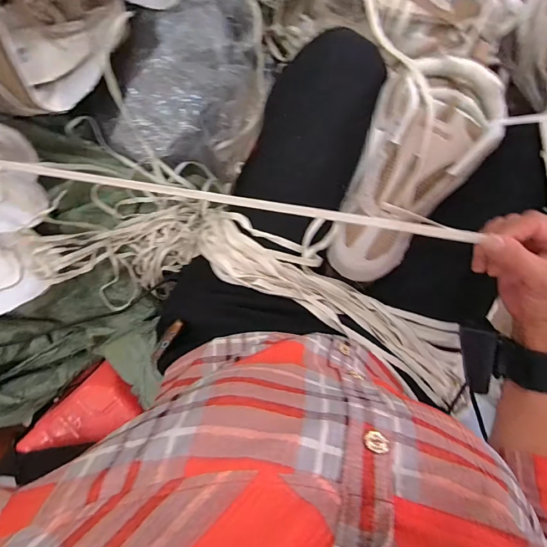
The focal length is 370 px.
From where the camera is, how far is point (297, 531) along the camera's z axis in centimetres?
15.9

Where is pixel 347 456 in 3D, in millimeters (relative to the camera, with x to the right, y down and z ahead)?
(38, 94, 193)

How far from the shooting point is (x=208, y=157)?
67.0cm

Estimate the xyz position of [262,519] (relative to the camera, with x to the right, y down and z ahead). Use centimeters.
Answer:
(-0.4, 10.4, 15.9)

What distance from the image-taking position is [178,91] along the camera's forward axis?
2.002 ft

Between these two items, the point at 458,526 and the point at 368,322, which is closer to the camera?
the point at 458,526

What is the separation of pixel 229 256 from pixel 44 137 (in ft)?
1.539

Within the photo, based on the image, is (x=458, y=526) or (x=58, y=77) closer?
(x=458, y=526)

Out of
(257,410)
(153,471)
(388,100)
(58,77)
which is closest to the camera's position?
(153,471)

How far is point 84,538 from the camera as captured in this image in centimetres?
15.0

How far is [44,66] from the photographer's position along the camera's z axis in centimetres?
57.0

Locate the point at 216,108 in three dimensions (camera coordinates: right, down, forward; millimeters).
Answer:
(-99, -286, 641)

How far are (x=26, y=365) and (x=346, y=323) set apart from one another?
0.612m

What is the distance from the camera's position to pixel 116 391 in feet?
1.918

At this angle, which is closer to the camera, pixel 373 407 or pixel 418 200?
pixel 373 407

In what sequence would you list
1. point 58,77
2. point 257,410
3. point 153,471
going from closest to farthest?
point 153,471, point 257,410, point 58,77

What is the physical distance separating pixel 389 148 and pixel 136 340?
44.6cm

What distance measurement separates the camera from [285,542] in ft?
0.507

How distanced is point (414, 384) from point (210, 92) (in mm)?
540

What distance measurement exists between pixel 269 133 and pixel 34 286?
0.474 meters

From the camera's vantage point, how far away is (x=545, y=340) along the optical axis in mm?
321

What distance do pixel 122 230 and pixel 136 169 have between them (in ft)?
0.356

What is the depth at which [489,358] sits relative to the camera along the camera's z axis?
363 millimetres
